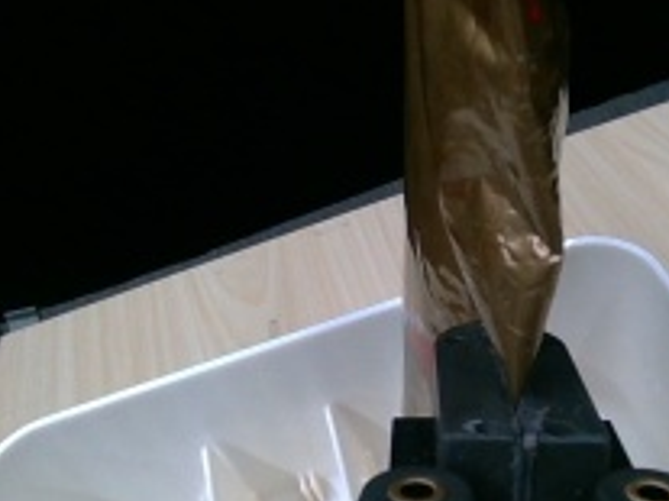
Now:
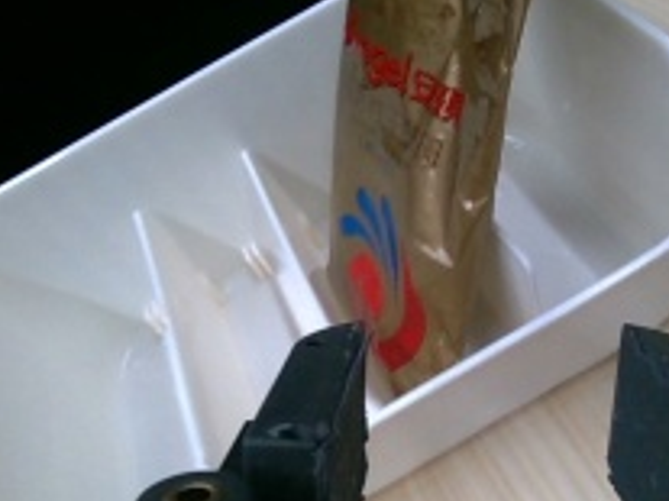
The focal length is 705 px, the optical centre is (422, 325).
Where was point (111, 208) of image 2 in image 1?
[178, 434]
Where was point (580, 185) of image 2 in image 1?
hidden
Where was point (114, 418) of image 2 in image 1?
out of view
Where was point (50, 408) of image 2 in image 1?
out of view
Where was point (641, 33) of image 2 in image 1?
out of view
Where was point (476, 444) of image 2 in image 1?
out of view
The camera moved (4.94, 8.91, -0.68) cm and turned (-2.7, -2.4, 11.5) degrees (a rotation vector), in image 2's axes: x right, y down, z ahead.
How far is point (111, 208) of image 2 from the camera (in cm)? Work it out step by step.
Same point in image 1: (178, 434)
Lens distortion: small
Without the rotation = (178, 434) rotated by (2.7, 2.4, -11.5) degrees = (235, 442)
Shift in y = 442 - 208 = 234 px
Pixels from centre = 442 - 325 = 117 px
Depth = (focal length * move down - pixels from centre * move ahead) / shift = (705 * 8.91 - 117 * (-0.68)) / 234 = (6281.55 - (-79.56)) / 234 = 6361.11 / 234 = 27.2 cm
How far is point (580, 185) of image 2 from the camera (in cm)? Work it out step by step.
Same point in image 1: hidden, so can't triangulate
Estimated depth ≈ 28.0 cm
